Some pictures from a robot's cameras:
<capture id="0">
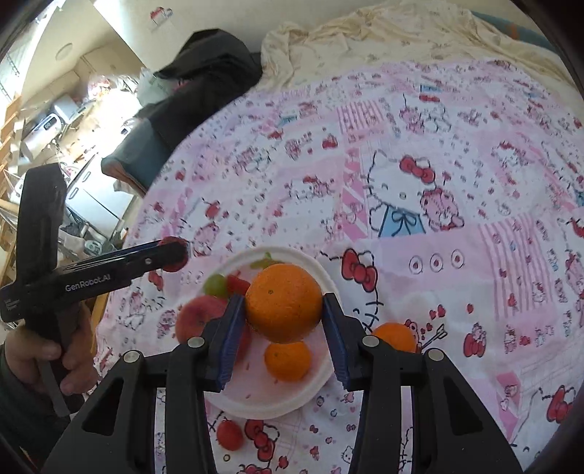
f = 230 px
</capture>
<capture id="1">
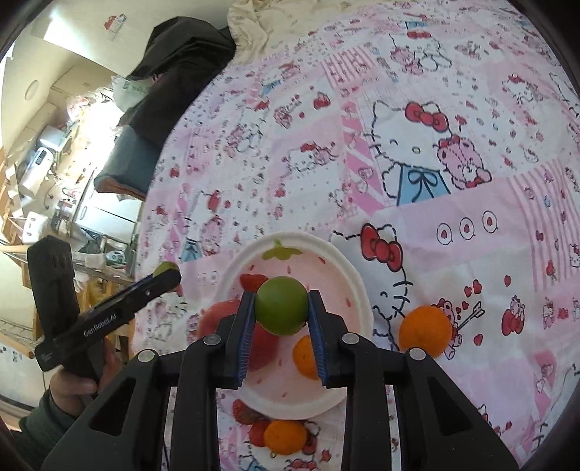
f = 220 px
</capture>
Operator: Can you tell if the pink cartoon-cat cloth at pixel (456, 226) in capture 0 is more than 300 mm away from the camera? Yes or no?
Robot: No.
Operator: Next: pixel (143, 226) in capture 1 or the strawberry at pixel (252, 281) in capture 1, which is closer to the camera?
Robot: The strawberry at pixel (252, 281) in capture 1 is the nearer one.
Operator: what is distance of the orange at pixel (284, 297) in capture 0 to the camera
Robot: Close to 107 mm.
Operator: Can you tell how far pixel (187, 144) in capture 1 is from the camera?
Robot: It's 434 mm away.
